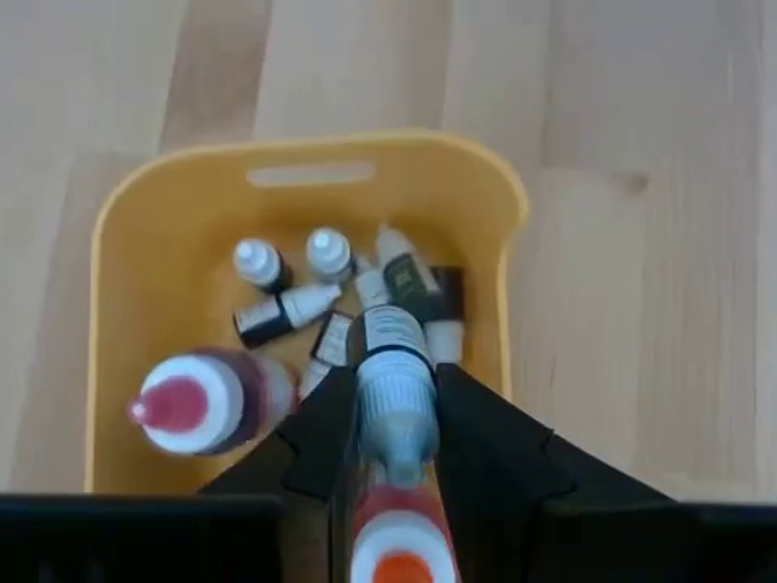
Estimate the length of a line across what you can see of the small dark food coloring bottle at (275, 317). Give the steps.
Physical size ≈ 4.7 cm
Edges: (239, 333), (340, 289)
Size in the image = sqrt((340 - 239)^2 + (333 - 289)^2) = 110 px
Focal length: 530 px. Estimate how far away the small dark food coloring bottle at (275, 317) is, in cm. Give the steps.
Distance from the camera = focal length * physical size / size in the image = 530 * 4.7 / 110 = 22.6 cm
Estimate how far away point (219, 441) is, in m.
0.14
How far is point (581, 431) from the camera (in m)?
0.22
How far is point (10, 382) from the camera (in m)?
0.25
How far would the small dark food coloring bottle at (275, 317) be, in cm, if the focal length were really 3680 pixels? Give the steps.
Distance from the camera = focal length * physical size / size in the image = 3680 * 4.7 / 110 = 157.2 cm
